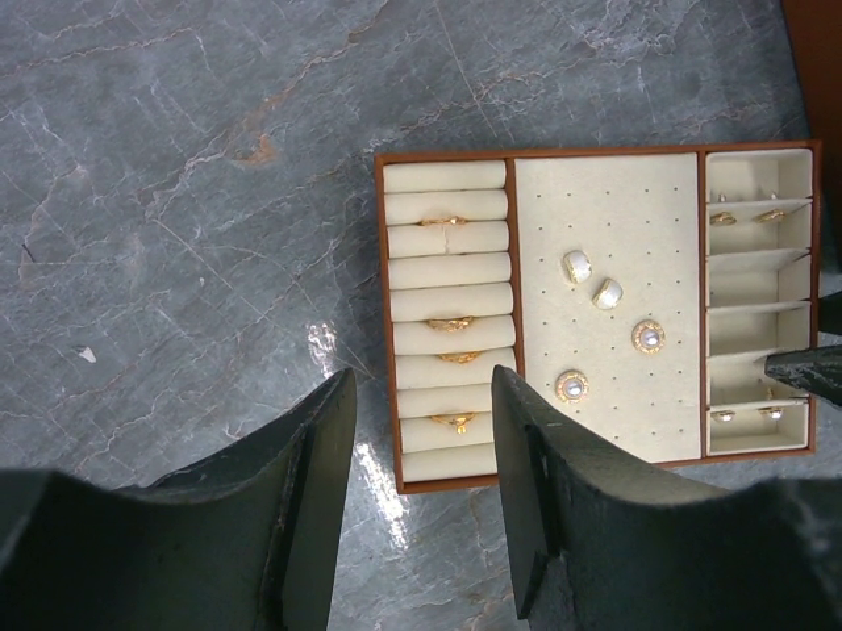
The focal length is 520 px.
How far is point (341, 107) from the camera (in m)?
0.244
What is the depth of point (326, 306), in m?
0.252
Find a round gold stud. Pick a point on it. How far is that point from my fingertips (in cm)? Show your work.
Where the fingertips would meet: pixel (422, 382), depth ≈ 14.9 cm
Round gold stud: pixel (571, 387), depth ≈ 24.4 cm
Ahead = object depth − fingertip depth = 24.4 − 14.9 = 9.5 cm
Right of the fingertips ≈ 6.9 cm
Down from the fingertips ≈ 1.4 cm
Total distance = √(ahead² + right² + down²) = √(9.5² + 6.9² + 1.4²) = 11.8 cm
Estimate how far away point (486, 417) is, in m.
0.243
